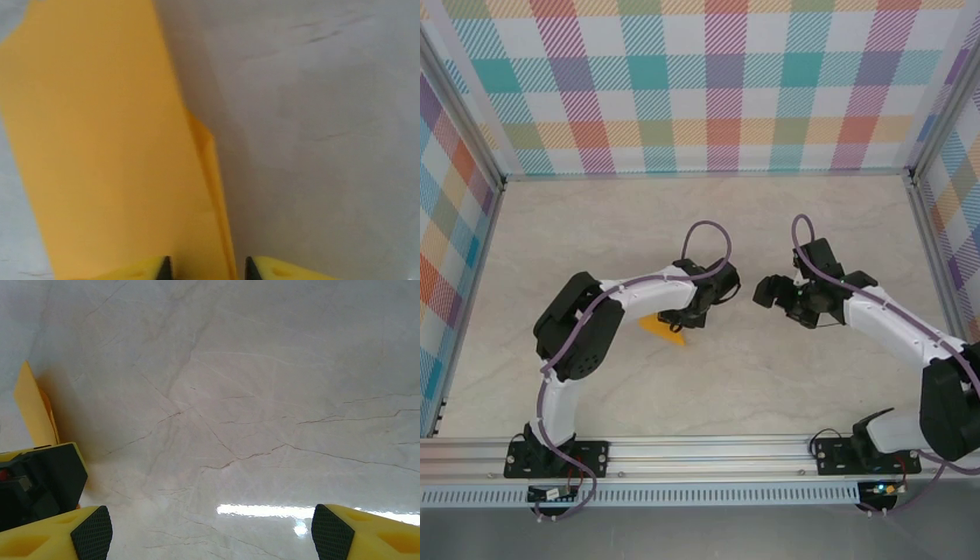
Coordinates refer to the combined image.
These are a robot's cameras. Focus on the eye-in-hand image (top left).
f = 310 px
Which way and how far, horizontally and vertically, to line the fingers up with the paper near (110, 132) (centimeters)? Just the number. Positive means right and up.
-3.5, 3.2
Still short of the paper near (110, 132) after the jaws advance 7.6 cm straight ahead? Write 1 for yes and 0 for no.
0
